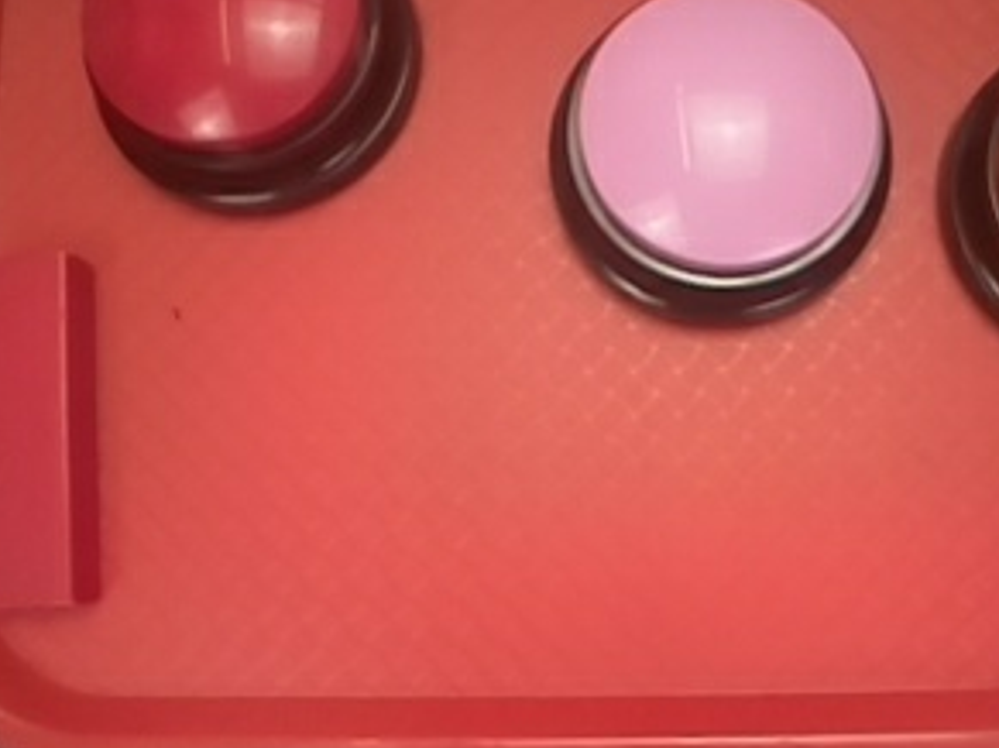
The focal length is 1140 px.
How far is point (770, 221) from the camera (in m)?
0.27
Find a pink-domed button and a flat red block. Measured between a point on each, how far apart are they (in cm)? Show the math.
Pink-domed button: at (726, 128), depth ≈ 26.4 cm
Flat red block: at (29, 434), depth ≈ 27.6 cm
Difference across the image ≈ 18.6 cm
Depth difference = 27.6 - 26.4 = 1.2 cm
Distance = sqrt(difference across the image^2 + depth difference^2) = sqrt(18.6^2 + 1.2^2) = 18.6 cm
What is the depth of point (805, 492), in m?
0.29
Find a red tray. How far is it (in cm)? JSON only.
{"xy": [643, 533], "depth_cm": 29.0}
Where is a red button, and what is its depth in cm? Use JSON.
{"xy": [231, 8], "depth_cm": 26.3}
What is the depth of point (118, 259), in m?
0.29
